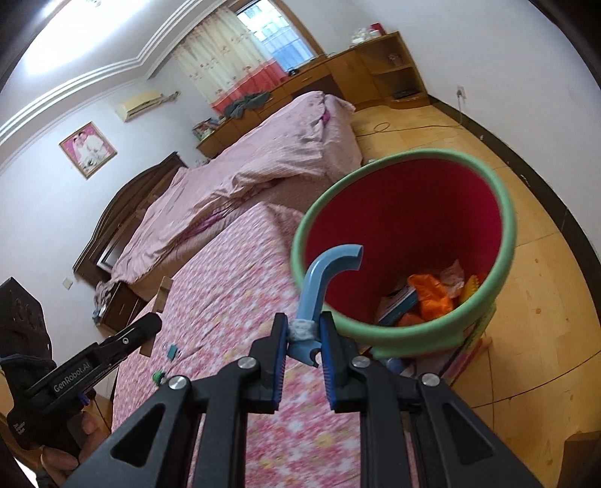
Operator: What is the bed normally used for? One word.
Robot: Sleeping
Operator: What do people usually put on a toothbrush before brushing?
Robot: Toothpaste
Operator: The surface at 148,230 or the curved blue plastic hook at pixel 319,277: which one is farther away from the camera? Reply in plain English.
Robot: That would be the surface at 148,230.
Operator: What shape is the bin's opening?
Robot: Round
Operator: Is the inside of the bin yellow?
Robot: No, it's dark red
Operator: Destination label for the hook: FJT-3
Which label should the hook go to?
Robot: FJT-3
